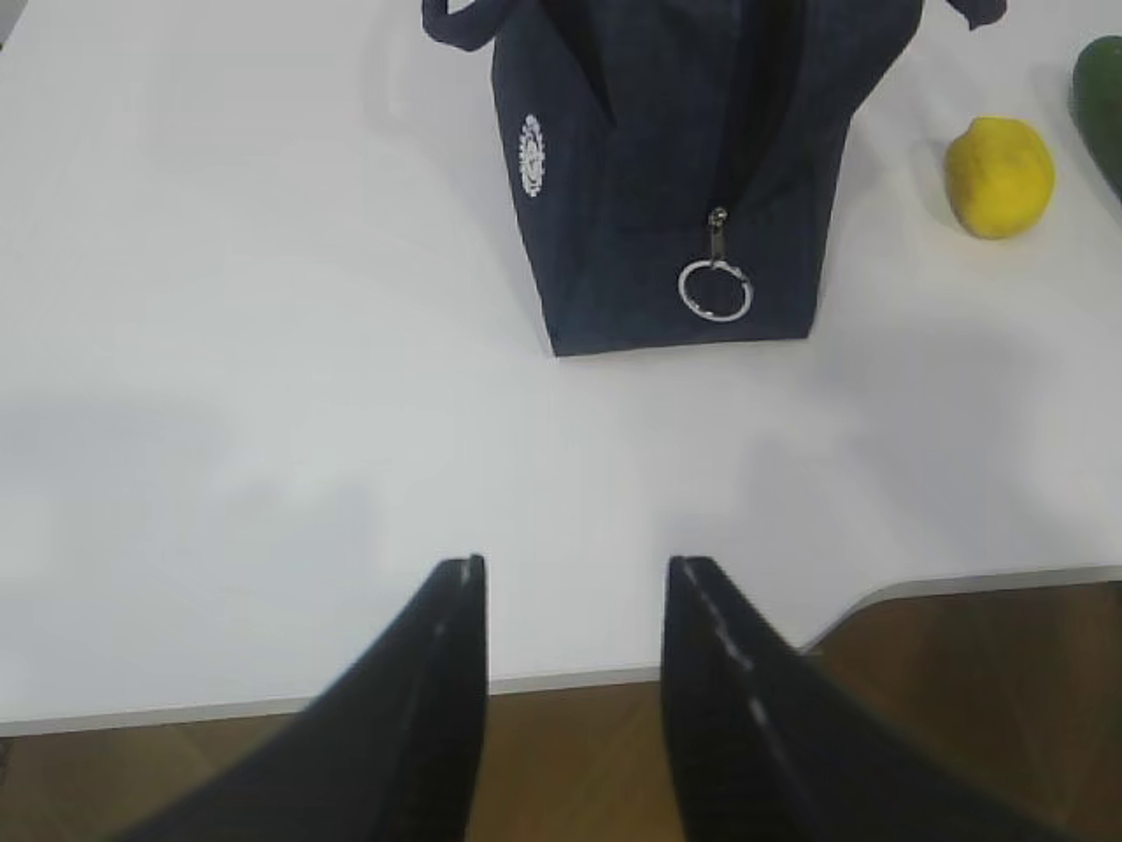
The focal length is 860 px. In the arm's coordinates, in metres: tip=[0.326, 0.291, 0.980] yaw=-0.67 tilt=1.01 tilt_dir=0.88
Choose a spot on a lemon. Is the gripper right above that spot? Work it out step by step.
Lemon: pixel (1000, 165)
Going straight down, the gripper lands: below the image
Error right in the image ~ 0.218 m
Error up in the image ~ 0.306 m
Image right, in the arm's axes = (cos(yaw), sin(yaw)) = (cos(-0.67), sin(-0.67)) = (0.784, -0.621)
Image up, in the arm's axes = (-sin(yaw), cos(yaw)) = (0.621, 0.784)
Move = error right * image right + error up * image up = 0.218 * (0.784, -0.621) + 0.306 * (0.621, 0.784) = (0.361, 0.105) m
New position = tip + move = (0.326, 0.291) + (0.361, 0.105) = (0.687, 0.396) m
Distance to move = sqrt(0.361**2 + 0.105**2) = 0.376 m
Lined up (within 0.02 m)? 0.376 >= 0.02, so no
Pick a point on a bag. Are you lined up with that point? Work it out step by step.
Bag: pixel (675, 130)
Going straight down, the gripper lands: below the image
Error right in the image ~ 0.039 m
Error up in the image ~ 0.215 m
Image right, in the arm's axes = (cos(yaw), sin(yaw)) = (cos(-0.67), sin(-0.67)) = (0.784, -0.621)
Image up, in the arm's axes = (-sin(yaw), cos(yaw)) = (0.621, 0.784)
Move = error right * image right + error up * image up = 0.039 * (0.784, -0.621) + 0.215 * (0.621, 0.784) = (0.164, 0.144) m
New position = tip + move = (0.326, 0.291) + (0.164, 0.144) = (0.490, 0.435) m
Distance to move = sqrt(0.164**2 + 0.144**2) = 0.218 m
Lined up (within 0.02 m)? 0.218 >= 0.02, so no
